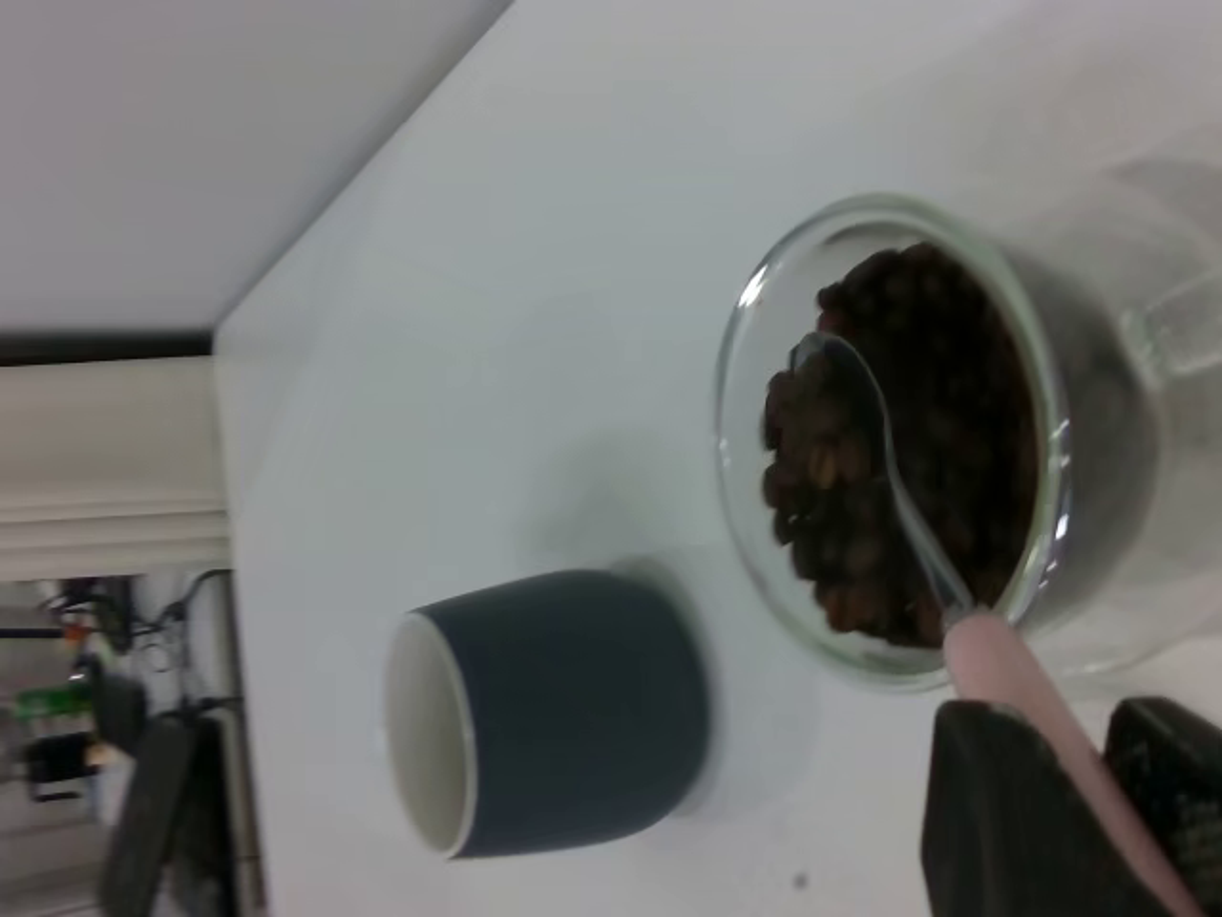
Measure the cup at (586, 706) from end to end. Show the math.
True span ≈ 11.2 cm
Endpoints: (387, 733), (705, 691)
Span in pixels = √((705 - 387)² + (733 - 691)²) = 321 px
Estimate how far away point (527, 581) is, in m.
0.393
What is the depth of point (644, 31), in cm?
39.9
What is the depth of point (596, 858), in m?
0.463
